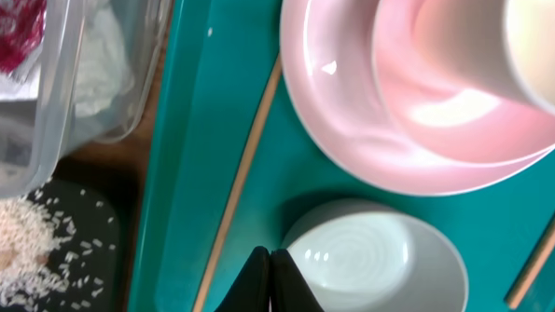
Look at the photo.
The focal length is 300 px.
Along the viewing direction, how far away is pixel <261, 234> (centimeters)? Number only.
21.8
Along the viewing direction, how far away is pixel <89, 205> (centimeters)? Number only.
20.9
Along the viewing direction, how far away is pixel <382, 181> (centimeters)? Number only.
18.7
Along the viewing direction, how far away is pixel <329, 145> (centimeters)? Number only.
17.9
Along the viewing direction, how far away is pixel <326, 221> (centimeters)? Number only.
19.4
Along the viewing direction, how far away is pixel <375, 181> (centimeters)? Number only.
18.6
In this photo, does pixel <313, 243> lie less than 14 centimetres from the point the shot was taken from? Yes or no?
no
Quick check: how far is pixel <313, 243> from pixel <89, 205> (centimeters)? Number only.
16.1
